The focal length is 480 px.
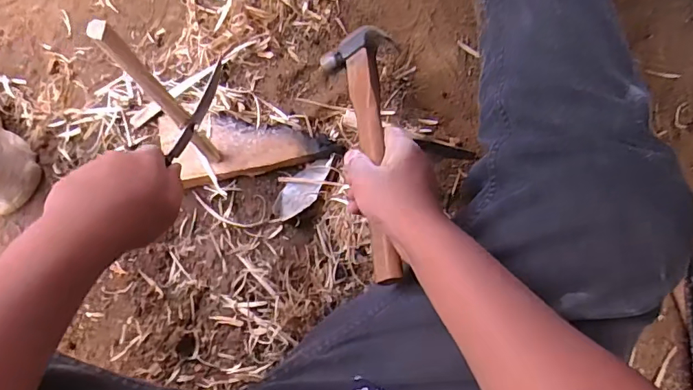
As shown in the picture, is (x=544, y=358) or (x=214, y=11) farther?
(x=214, y=11)

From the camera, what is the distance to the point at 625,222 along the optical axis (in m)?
0.364

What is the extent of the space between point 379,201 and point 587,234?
0.161 meters

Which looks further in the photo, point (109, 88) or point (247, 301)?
point (109, 88)

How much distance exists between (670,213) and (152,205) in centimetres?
40.3

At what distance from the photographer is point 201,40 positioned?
23.33 inches

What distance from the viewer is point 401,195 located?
0.384 m

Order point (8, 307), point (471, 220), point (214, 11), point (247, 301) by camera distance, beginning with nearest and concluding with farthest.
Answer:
point (8, 307), point (471, 220), point (247, 301), point (214, 11)

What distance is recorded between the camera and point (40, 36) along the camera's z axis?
696 mm

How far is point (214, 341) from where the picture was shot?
52.7 cm

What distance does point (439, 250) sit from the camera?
0.350 meters

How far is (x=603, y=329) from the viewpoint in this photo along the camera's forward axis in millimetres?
358

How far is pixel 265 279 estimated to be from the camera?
21.27 inches

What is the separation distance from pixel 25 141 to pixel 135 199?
0.397 metres

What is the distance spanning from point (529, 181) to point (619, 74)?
13.8cm

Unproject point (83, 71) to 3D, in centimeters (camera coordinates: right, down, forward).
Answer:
(-35.2, -16.6, 64.0)

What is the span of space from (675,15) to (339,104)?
449 millimetres

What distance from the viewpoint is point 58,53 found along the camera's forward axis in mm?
664

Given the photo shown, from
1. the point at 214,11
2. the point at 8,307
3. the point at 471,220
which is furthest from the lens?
the point at 214,11

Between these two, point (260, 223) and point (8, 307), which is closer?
point (8, 307)

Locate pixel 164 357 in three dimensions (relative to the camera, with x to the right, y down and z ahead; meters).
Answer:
(-0.197, 0.176, 0.517)

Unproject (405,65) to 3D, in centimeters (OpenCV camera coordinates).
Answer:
(7.5, -16.4, 60.4)

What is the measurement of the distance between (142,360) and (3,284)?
0.928ft
